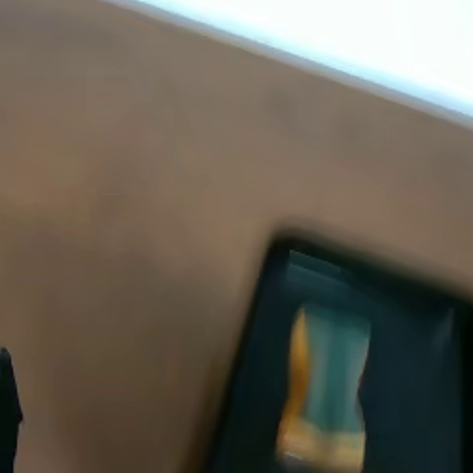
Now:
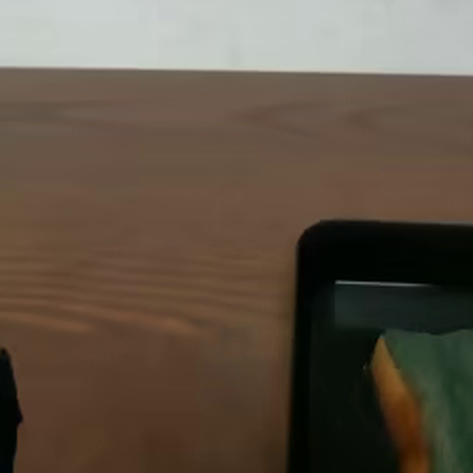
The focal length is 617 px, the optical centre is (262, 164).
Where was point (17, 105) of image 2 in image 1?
[86, 30]
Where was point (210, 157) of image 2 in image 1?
[228, 130]
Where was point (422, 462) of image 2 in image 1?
[303, 397]
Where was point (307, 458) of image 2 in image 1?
[239, 375]
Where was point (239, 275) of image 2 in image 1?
[227, 238]
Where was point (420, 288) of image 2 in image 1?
[343, 284]
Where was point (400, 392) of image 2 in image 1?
[304, 354]
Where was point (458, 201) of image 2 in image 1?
[394, 222]
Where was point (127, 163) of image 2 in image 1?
[165, 117]
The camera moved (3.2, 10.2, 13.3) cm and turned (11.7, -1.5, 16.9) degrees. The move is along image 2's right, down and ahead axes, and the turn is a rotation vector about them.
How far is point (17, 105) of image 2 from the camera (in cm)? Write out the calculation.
Same point in image 1: (86, 30)
Lens distortion: small
With the camera's turn undone = (86, 30) rotated by (-11.7, 1.5, -16.9) degrees = (93, 210)
Disparity in y = 210 − 105 = 105 px
Pixels from centre = 210 − 164 = 46 px
Depth = (focal length × move down − pixels from centre × move ahead) / disparity = (617 × 10.2 − 46 × 13.3) / 105 = (6293.4 − 611.8) / 105 = 5681.6 / 105 = 54.1 cm
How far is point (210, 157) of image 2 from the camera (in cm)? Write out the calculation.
Same point in image 1: (228, 130)
Lens distortion: small
With the camera's turn undone = (228, 130) rotated by (-11.7, 1.5, -16.9) degrees = (254, 264)
Disparity in y = 264 − 157 = 107 px
Pixels from centre = 264 − 164 = 100 px
Depth = (focal length × move down − pixels from centre × move ahead) / disparity = (617 × 10.2 − 100 × 13.3) / 107 = (6293.4 − 1330) / 107 = 4963.4 / 107 = 46.4 cm
